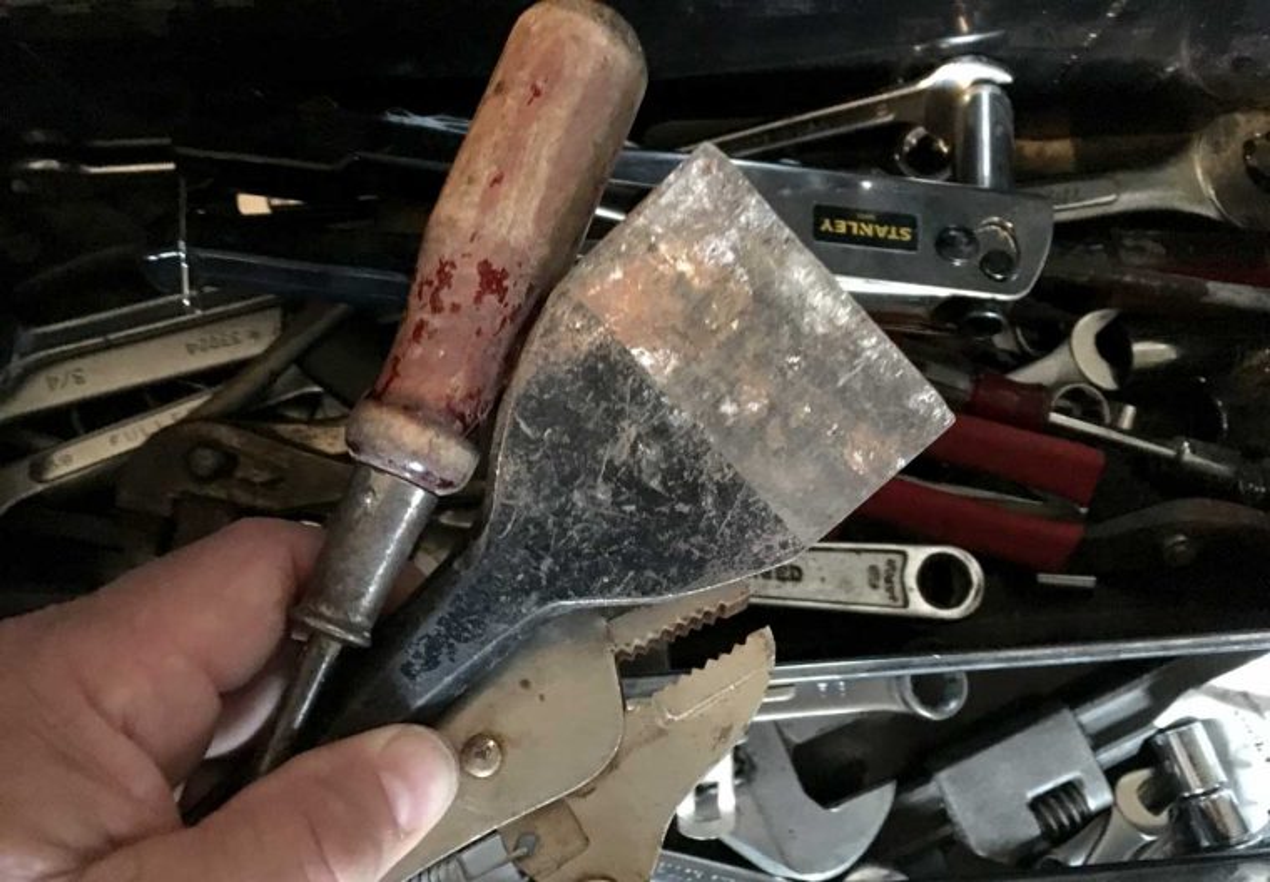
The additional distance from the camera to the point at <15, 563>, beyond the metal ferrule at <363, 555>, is 11 cm.
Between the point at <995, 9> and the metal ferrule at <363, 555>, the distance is 24 cm.
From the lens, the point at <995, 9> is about 52 cm away.
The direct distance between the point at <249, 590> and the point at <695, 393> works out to 13 cm.
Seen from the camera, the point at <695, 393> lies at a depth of 40 cm.
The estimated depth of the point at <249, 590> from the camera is 45 cm.
